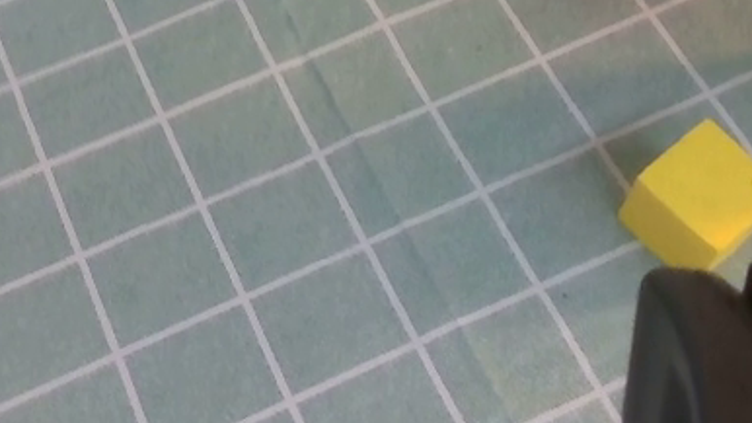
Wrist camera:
Rotating the image by a full turn, which half holds the yellow block at pixel (x=706, y=195), right or left?

Right.

Where should a robot be, left or right of the yellow block at pixel (x=706, y=195), to pull it away from the side edge of the picture it's nearest?

Left.

